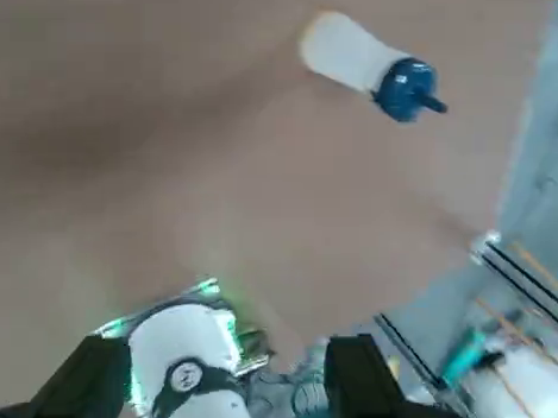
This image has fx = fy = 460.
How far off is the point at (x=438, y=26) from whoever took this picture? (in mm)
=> roughly 596 mm
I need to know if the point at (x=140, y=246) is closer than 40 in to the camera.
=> yes
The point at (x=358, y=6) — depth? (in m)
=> roughly 0.529 m
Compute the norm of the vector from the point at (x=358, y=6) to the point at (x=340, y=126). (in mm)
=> roughly 153 mm
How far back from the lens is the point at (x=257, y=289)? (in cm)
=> roughly 73.3 cm
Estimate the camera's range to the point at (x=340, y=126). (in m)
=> roughly 0.618 m
